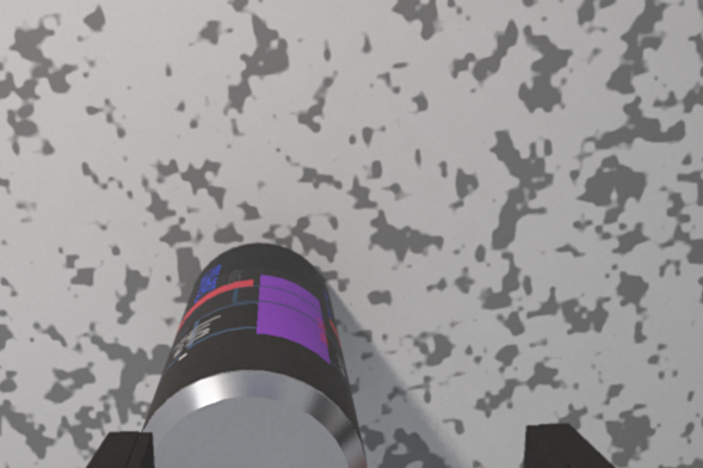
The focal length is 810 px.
(1) What's the left-right separation from the fingertips to the can at (x=254, y=417)? Reply in plain English.
Solution: 15 millimetres to the left to line up with the can at (x=254, y=417).
(2) Estimate the distance from the fingertips to the surface at (x=44, y=264). Tell me briefly.
Solution: The gap is 195 millimetres.
(3) From the tips of the fingers, how far forward along the approach axis is the can at (x=254, y=417)? Tell me briefly.
Solution: 36 millimetres or so.
